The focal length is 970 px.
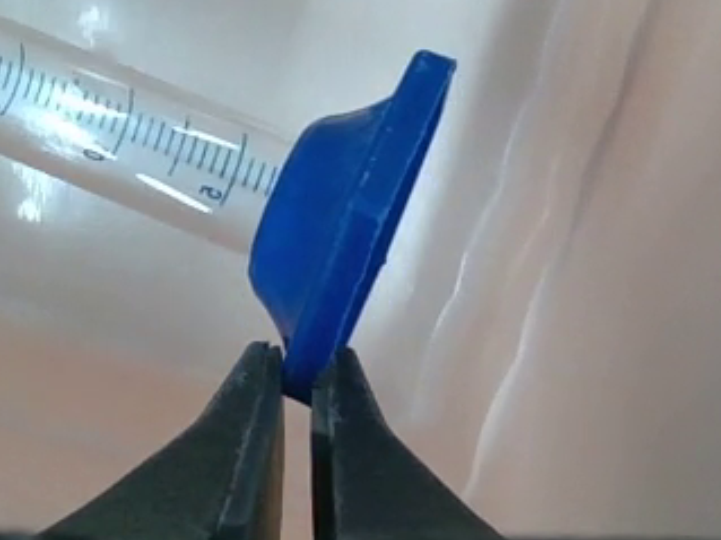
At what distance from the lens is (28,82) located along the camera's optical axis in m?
0.162

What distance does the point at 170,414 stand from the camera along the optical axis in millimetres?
296

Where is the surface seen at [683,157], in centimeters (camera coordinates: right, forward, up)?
(6.4, 19.4, 2.3)

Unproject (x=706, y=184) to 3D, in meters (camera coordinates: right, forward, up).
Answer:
(0.064, 0.181, 0.016)

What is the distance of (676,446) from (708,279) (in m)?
0.030

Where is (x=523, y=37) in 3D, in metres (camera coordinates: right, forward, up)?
(0.044, 0.262, 0.063)

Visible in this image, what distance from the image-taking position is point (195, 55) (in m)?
0.261

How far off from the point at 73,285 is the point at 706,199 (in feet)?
0.593

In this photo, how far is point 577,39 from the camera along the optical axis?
25.5cm

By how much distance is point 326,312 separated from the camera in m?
0.126

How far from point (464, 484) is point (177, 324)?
0.102 meters

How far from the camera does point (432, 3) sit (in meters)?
0.260

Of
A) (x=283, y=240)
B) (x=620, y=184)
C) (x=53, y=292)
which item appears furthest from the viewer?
(x=53, y=292)

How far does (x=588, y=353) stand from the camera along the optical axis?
22.4 centimetres

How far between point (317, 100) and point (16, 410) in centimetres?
13.1

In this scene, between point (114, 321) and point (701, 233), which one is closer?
point (701, 233)

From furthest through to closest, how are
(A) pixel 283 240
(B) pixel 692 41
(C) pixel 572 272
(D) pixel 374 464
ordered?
(C) pixel 572 272 > (B) pixel 692 41 > (A) pixel 283 240 > (D) pixel 374 464

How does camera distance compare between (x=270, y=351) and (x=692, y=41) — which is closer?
(x=270, y=351)

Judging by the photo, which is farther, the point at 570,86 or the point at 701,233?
the point at 570,86

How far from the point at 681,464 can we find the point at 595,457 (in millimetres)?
38

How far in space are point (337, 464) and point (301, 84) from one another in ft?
0.605

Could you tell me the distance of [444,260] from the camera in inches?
11.06

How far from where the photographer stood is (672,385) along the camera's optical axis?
0.176 m
